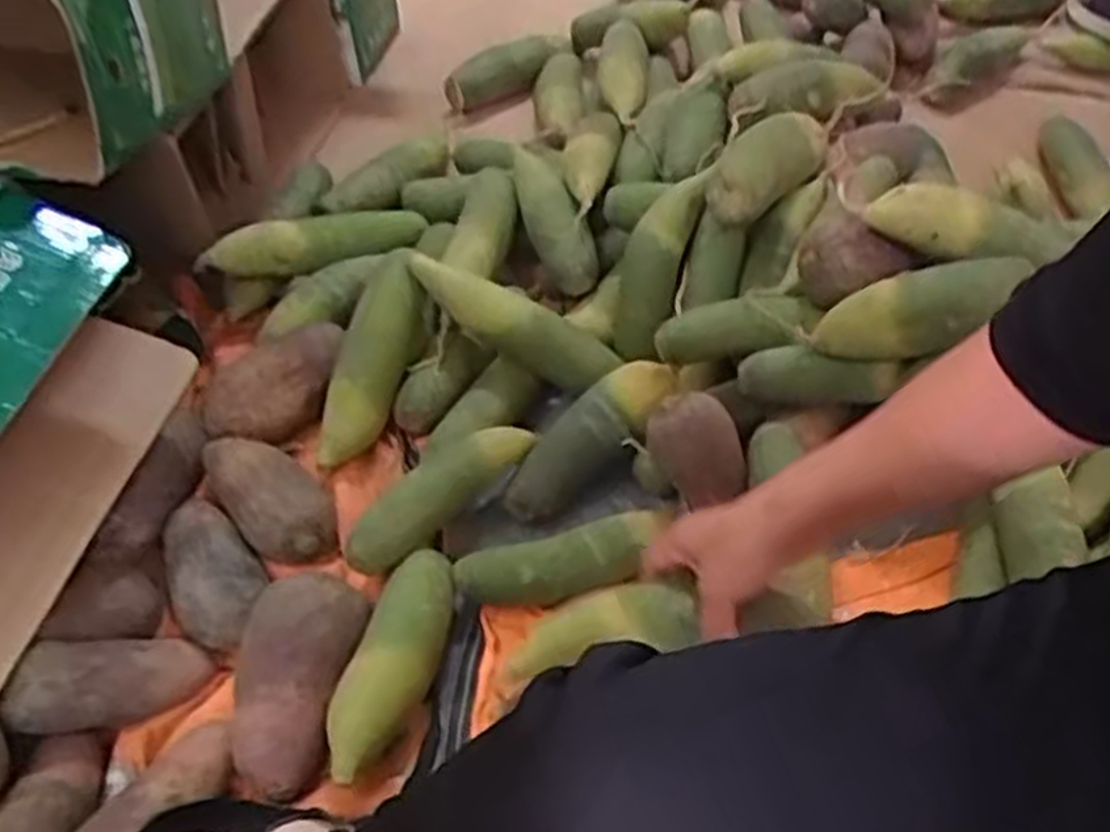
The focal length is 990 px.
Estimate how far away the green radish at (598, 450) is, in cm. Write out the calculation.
Endpoints: (511, 515), (667, 365)
Physical size ~ 18.9 cm
Apparent size = sqrt((667 - 511)**2 + (515 - 365)**2) = 216 px
Depth = focal length * physical size / apparent size = 990 * 18.9 / 216 = 86.6 cm
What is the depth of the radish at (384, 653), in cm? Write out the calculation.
Endpoints: (443, 555), (337, 785)
Physical size ~ 18.7 cm
Apparent size = sqrt((443 - 337)**2 + (785 - 555)**2) = 253 px
Depth = focal length * physical size / apparent size = 990 * 18.7 / 253 = 73.2 cm
